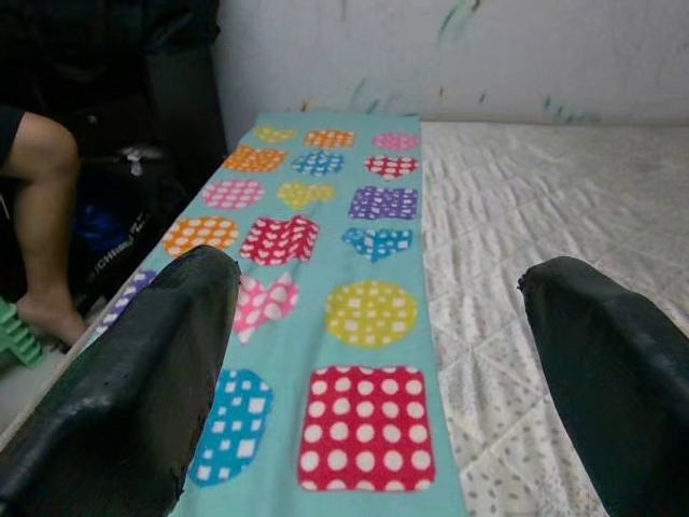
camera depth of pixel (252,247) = 738 mm
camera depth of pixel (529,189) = 925 mm
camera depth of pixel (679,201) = 875 mm
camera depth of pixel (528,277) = 104 mm
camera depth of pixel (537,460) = 436 mm
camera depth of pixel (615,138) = 1172 mm
